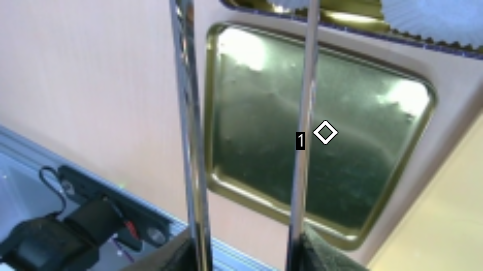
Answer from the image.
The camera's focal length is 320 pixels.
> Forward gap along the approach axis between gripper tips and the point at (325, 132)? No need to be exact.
120 mm
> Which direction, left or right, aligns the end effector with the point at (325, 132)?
right
